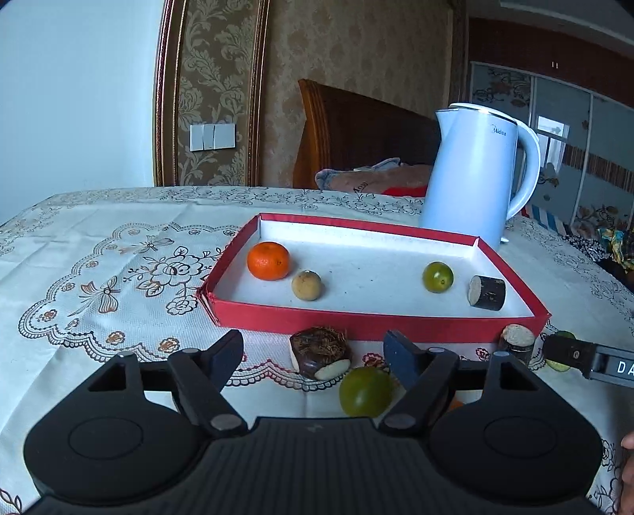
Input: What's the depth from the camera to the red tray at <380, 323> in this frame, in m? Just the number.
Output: 0.222
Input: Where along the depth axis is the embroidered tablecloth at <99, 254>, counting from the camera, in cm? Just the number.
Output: 32.2
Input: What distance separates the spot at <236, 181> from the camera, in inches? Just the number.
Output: 42.0
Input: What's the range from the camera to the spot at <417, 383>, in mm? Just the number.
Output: 76
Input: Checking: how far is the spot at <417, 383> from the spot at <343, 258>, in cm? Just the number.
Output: 28.6
